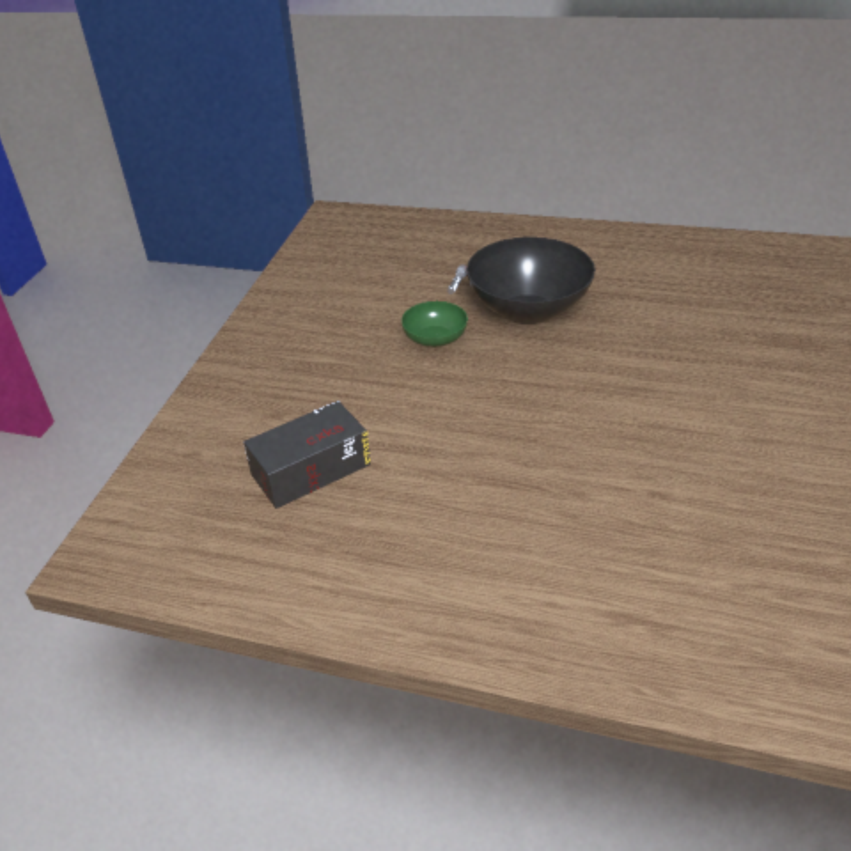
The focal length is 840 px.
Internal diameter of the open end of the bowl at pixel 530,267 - 6.1 inches
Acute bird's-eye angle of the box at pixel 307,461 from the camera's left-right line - 34°
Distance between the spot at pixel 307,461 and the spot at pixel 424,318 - 12.7 inches
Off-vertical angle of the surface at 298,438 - 90°
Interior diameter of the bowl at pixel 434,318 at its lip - 3.1 inches
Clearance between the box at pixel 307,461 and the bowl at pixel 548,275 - 9.6 inches
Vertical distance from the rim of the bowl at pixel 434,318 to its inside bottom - 1.0 inches
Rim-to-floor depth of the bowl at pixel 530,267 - 2.4 inches
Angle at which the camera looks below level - 41°
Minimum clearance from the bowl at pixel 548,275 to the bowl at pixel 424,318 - 0.9 inches
